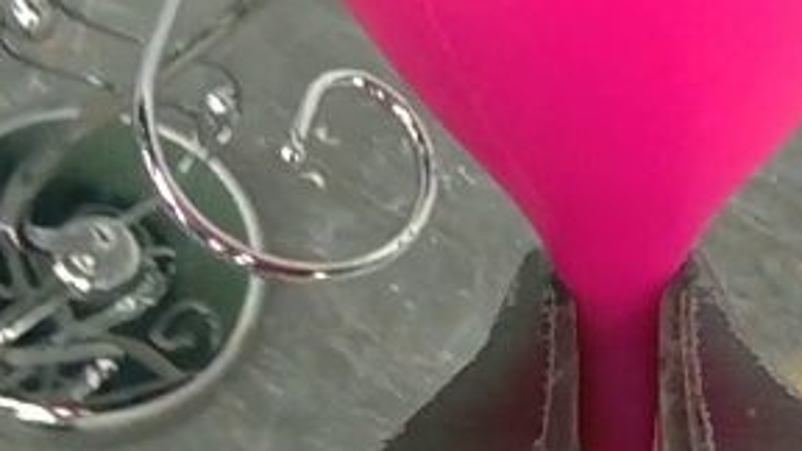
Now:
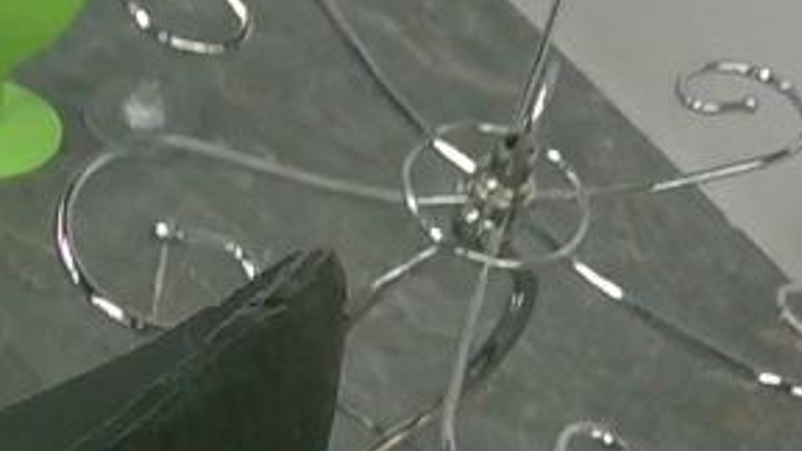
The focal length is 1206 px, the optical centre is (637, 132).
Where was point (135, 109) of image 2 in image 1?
out of view
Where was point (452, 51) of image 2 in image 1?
out of view
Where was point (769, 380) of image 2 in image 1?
out of view
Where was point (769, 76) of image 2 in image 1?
out of view
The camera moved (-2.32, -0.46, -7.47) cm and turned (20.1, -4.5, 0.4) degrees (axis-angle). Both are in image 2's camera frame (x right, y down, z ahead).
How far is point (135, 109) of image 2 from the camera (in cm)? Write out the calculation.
In image 1: out of view, so can't triangulate
Depth ≈ 74.1 cm
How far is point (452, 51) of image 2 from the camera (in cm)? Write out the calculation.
In image 1: out of view, so can't triangulate
Depth ≈ 90.9 cm
